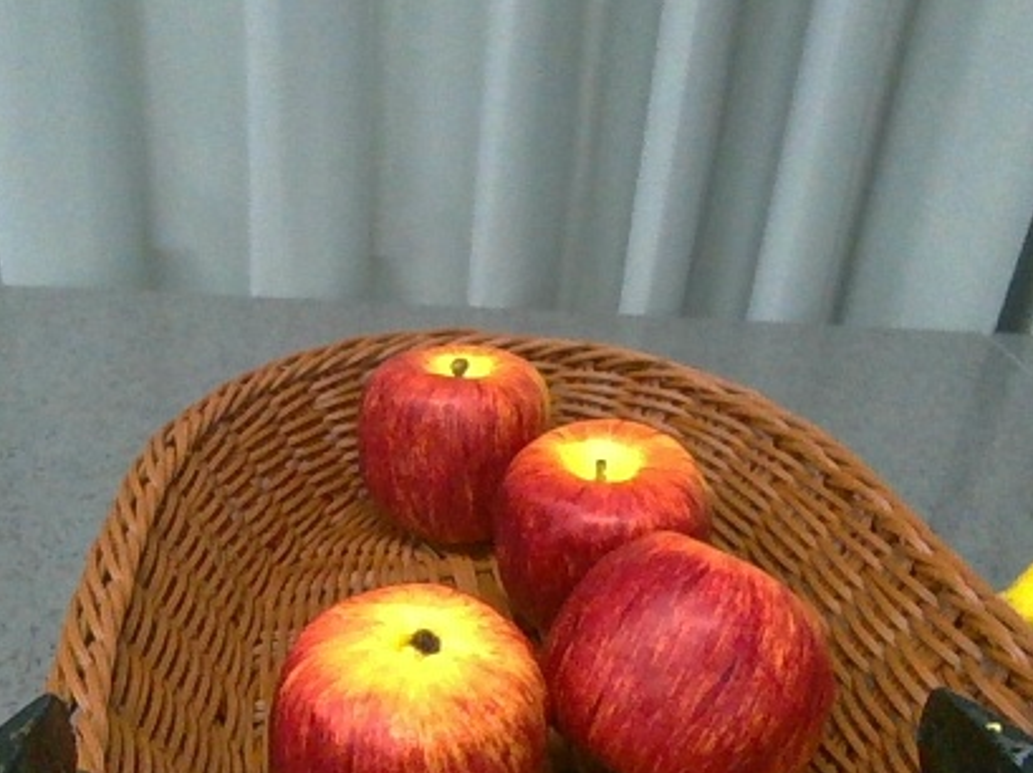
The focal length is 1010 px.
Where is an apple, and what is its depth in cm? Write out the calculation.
Position in the image: (407, 708)
Opposite edges: (268, 747), (544, 747)
Apparent size = 544 - 268 = 276 px
Actual size ≈ 6.3 cm
Depth = focal length * actual size / apparent size = 1010 * 6.3 / 276 = 23.1 cm
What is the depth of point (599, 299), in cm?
67.8
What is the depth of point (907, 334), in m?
0.643
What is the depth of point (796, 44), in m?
0.596
